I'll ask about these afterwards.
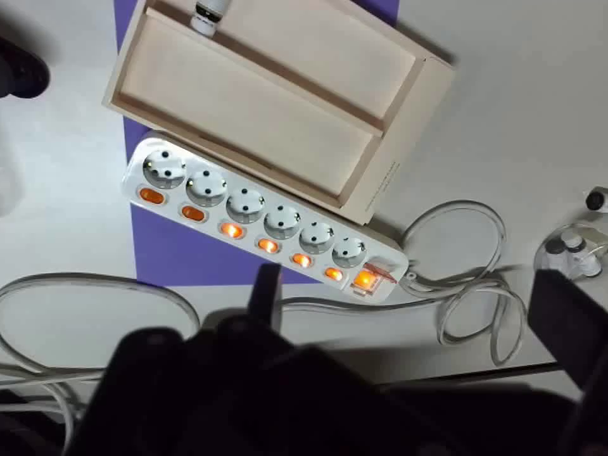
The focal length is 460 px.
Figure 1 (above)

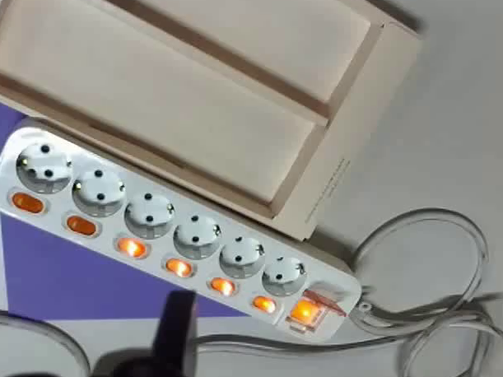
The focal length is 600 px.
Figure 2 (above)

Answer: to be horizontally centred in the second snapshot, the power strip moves right.
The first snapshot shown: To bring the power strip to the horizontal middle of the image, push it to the right.
